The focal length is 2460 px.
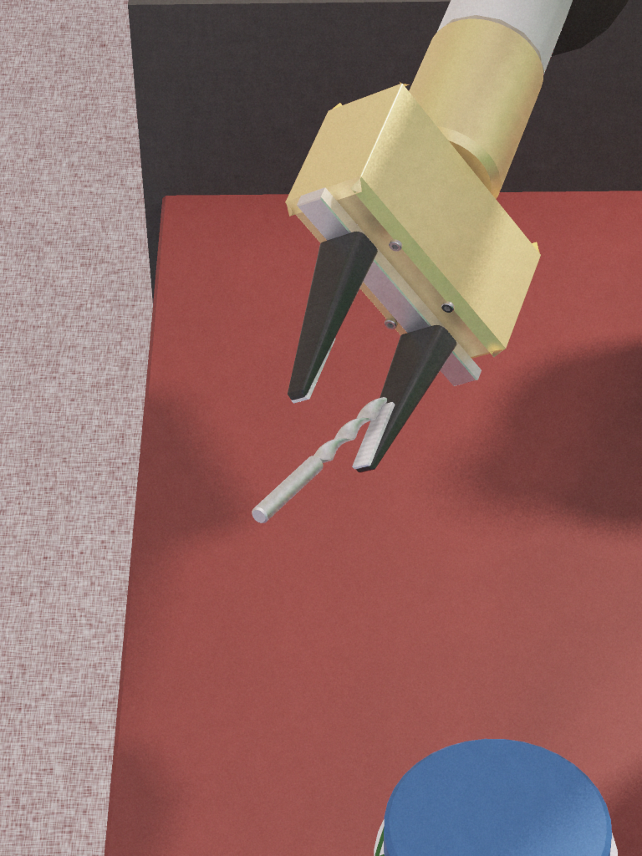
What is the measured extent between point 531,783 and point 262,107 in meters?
0.517

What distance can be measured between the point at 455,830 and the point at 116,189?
6.798 ft

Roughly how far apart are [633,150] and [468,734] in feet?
1.288

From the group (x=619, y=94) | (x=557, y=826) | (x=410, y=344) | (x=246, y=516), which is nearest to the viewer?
(x=557, y=826)

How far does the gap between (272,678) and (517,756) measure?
0.683ft

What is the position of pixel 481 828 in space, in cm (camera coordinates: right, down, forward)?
(5.7, 14.1, 86.6)

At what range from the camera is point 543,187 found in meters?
1.325

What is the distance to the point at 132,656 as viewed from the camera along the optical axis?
1.087 metres

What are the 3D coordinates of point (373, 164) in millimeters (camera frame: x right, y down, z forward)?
(19, -96, 894)

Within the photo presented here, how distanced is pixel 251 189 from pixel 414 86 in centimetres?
36.8

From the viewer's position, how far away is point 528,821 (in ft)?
2.847

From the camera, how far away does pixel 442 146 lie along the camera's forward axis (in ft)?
3.045

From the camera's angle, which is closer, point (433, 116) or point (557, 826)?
point (557, 826)

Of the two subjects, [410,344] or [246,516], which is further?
[246,516]

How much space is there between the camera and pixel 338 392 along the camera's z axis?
121.2cm

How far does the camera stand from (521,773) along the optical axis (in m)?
0.884

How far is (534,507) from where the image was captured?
115.0cm

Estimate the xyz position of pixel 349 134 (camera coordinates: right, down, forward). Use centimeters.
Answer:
(1.0, -10.9, 91.6)

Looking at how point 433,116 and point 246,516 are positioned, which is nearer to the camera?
point 433,116

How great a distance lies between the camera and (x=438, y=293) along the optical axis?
91.6 centimetres

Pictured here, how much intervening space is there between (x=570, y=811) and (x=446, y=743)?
180 mm

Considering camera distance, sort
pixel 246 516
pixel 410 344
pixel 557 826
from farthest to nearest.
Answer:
pixel 246 516
pixel 410 344
pixel 557 826

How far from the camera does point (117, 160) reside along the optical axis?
2.916 m
